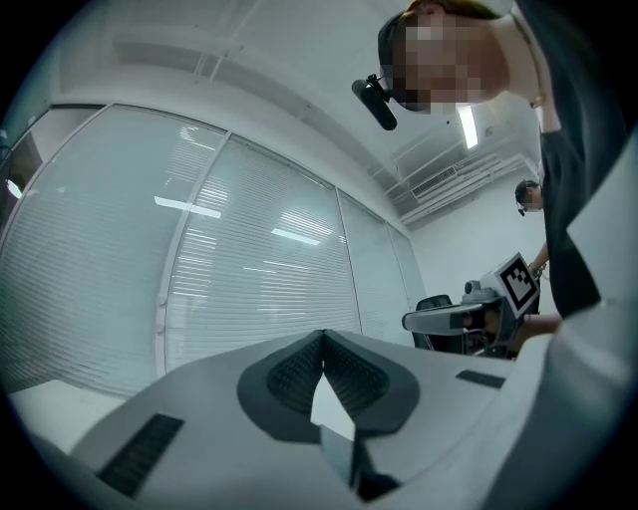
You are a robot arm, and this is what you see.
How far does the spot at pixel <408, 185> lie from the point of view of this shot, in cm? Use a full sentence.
The range from the camera to the spot at pixel <408, 185> is 252.7 centimetres.
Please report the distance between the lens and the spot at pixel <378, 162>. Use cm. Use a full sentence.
Looking through the camera, the spot at pixel <378, 162> is about 216.3 centimetres away.
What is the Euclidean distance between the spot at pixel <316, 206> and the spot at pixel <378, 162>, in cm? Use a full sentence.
A straight line from the spot at pixel <316, 206> to the spot at pixel <378, 162> would be 181.7 centimetres long.
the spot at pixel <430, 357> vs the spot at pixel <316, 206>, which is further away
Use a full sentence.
In this photo, of the spot at pixel <430, 357> and the spot at pixel <316, 206>, the more distant one is the spot at pixel <316, 206>.
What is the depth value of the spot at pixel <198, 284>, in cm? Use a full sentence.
Measured from the camera, the spot at pixel <198, 284> is 50.3 centimetres away.
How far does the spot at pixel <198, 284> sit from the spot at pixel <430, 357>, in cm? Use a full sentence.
Measured point to point, the spot at pixel <430, 357> and the spot at pixel <198, 284> are 70.3 centimetres apart.
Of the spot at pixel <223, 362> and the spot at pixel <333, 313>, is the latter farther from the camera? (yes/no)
yes
